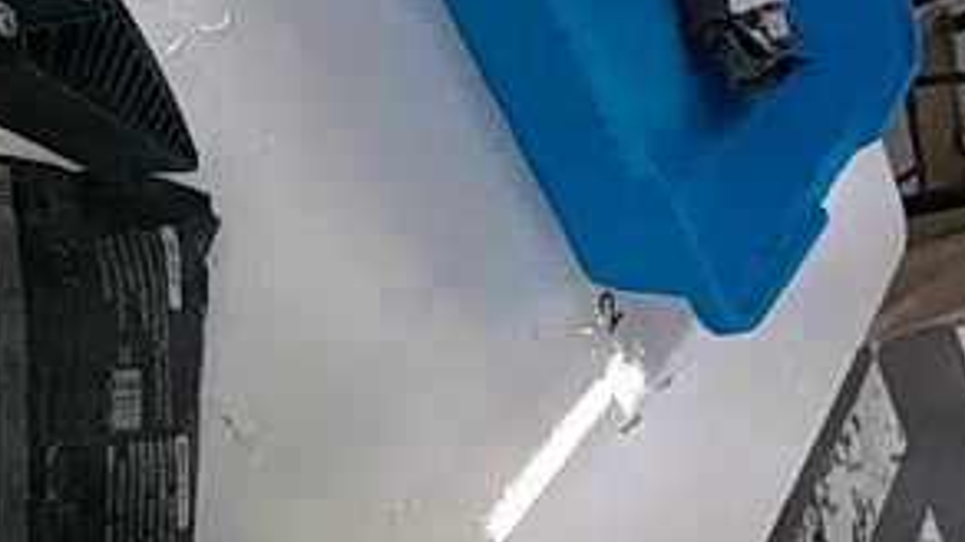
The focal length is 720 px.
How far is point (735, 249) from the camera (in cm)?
33.8
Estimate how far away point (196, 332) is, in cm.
21.7
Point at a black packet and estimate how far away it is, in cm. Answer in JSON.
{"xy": [765, 57], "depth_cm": 40.3}
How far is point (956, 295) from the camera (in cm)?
128.0
